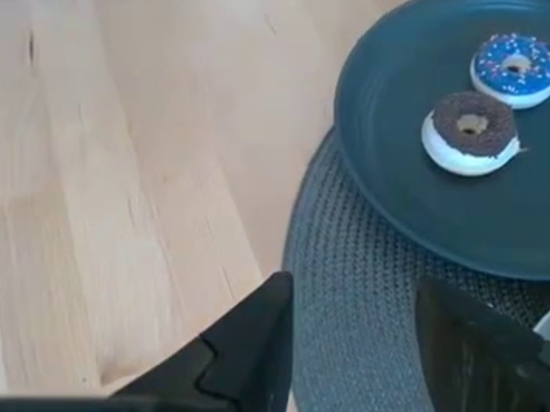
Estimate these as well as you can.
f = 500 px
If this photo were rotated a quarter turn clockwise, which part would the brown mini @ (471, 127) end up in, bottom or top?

bottom

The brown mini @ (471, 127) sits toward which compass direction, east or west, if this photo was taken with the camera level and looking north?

east

